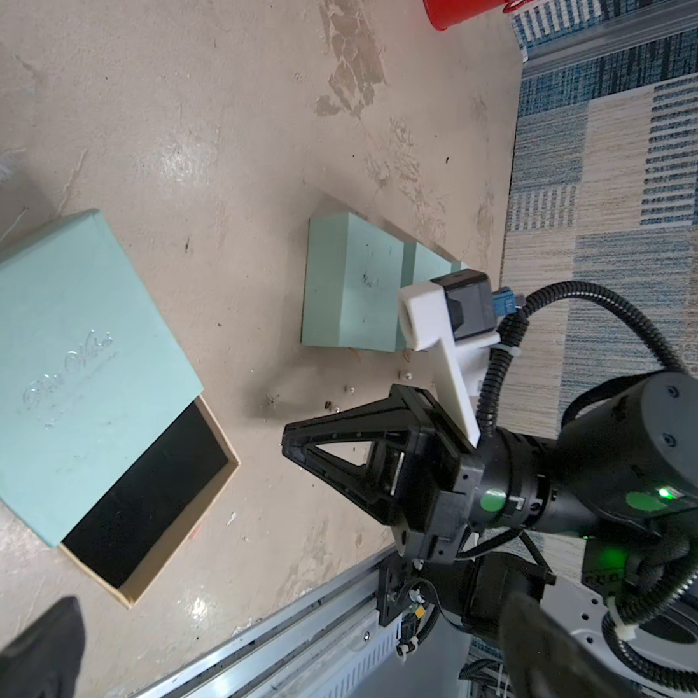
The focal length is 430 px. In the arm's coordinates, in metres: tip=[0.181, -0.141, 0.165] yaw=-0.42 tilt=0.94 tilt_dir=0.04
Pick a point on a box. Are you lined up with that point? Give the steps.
Box: at (42, 372)
Going straight down, the gripper lands at: (76, 492)
Offset right in the image ≈ -0.010 m
Offset up in the image ≈ 0.045 m
Image right, in the arm's axes = (cos(yaw), sin(yaw)) = (cos(-0.42), sin(-0.42)) = (0.913, -0.408)
Image up, in the arm's axes = (-sin(yaw), cos(yaw)) = (0.408, 0.913)
Move = offset right * image right + offset up * image up = -0.010 * (0.913, -0.408) + 0.045 * (0.408, 0.913) = (0.009, 0.045) m
Target = tip + move = (0.181, -0.141) + (0.009, 0.045) = (0.190, -0.096) m
Distance to move = sqrt(0.009^2 + 0.045^2) = 0.046 m
Lined up (within 0.02 m)? 0.046 >= 0.02, so no
